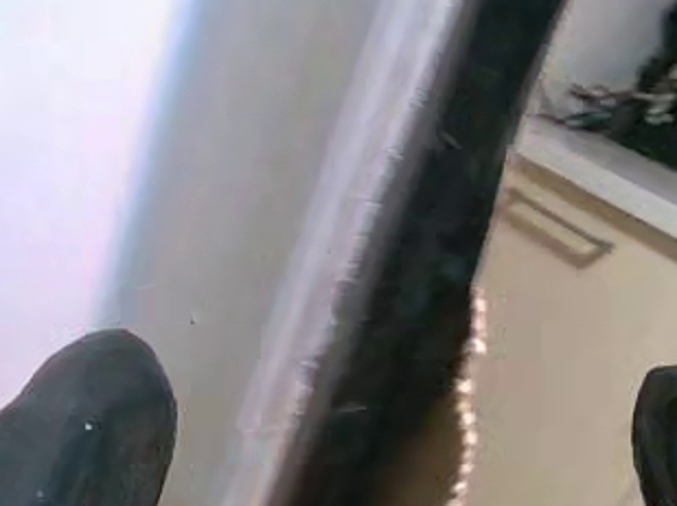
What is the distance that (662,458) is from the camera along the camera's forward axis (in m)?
0.096

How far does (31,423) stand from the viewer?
0.075 meters

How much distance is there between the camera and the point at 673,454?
0.307 ft

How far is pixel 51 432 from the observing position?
73mm

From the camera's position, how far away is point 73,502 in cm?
6.8
